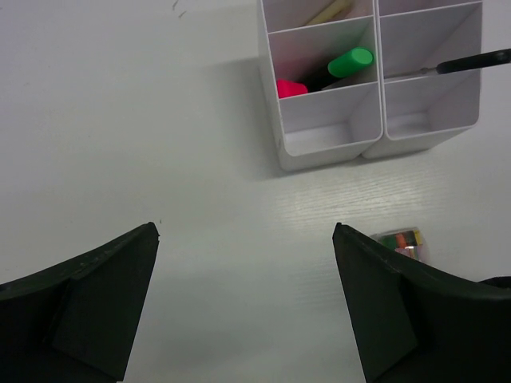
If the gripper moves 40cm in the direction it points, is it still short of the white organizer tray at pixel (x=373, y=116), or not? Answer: no
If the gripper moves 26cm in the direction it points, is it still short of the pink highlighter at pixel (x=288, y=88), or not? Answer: no
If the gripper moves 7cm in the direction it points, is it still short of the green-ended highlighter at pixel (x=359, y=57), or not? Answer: yes
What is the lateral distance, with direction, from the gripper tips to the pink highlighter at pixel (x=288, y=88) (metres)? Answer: 0.036 right
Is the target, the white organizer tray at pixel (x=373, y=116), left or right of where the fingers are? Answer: right
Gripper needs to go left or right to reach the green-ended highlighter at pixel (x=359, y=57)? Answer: right
